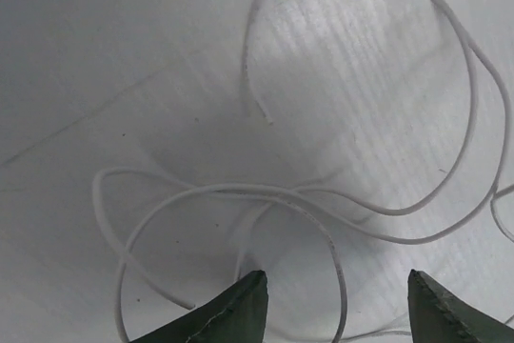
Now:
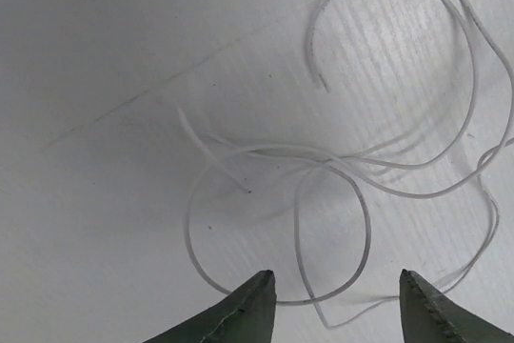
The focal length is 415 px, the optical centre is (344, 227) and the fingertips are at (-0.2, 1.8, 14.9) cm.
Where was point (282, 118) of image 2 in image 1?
[220, 163]
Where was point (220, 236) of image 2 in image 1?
[151, 310]
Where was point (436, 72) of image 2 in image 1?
[400, 104]
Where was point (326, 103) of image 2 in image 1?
[274, 142]
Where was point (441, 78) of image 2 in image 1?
[406, 110]
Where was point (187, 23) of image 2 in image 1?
[78, 59]
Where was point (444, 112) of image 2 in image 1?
[412, 148]
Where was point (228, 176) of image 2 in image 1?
[162, 227]
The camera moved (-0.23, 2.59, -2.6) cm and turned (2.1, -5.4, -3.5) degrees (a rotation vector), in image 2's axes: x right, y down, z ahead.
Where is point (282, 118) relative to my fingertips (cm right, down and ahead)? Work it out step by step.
In image 1: (220, 163)
Lens distortion: small
Corrected for the turn = (220, 163) rotated by (-2.1, 5.4, 3.5) degrees = (266, 174)
Parallax in y = 174 - 118 = 56 px
Pixels from centre = 174 - 227 = -53 px
Depth = (focal length * move down - pixels from centre * move ahead) / parallax = (415 * 2.59 - (-53) * (-2.6)) / 56 = (1074.85 - 137.8) / 56 = 937.05 / 56 = 16.7 cm
Right of the camera = (x - centre x) * depth / focal length = (282 - 344) * 16.7 / 415 = -2.5 cm
Down from the camera = (y - centre y) * depth / focal length = (118 - 227) * 16.7 / 415 = -4.4 cm
Offset = (right, down, depth) - fingertips = (-2.5, -4.4, 16.7) - (-0.2, 1.8, 14.9) = (-2.3, -6.2, 1.8) cm
Is that point where the fingertips would close? no
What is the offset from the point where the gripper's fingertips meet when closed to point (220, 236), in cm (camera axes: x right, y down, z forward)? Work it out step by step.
In image 1: (151, 310)
Lens distortion: small
Corrected for the turn = (151, 310) rotated by (-2.1, 5.4, 3.5) degrees = (191, 312)
Parallax in y = 312 - 236 = 76 px
Pixels from centre = 312 - 227 = 85 px
Depth = (focal length * move down - pixels from centre * move ahead) / parallax = (415 * 2.59 - 85 * (-2.6)) / 76 = (1074.85 - (-221)) / 76 = 1295.85 / 76 = 17.1 cm
Right of the camera = (x - centre x) * depth / focal length = (220 - 344) * 17.1 / 415 = -5.1 cm
Down from the camera = (y - centre y) * depth / focal length = (236 - 227) * 17.1 / 415 = 0.4 cm
Offset = (right, down, depth) - fingertips = (-5.1, 0.4, 17.1) - (-0.2, 1.8, 14.9) = (-4.9, -1.4, 2.2) cm
Is that point where the fingertips would close? no
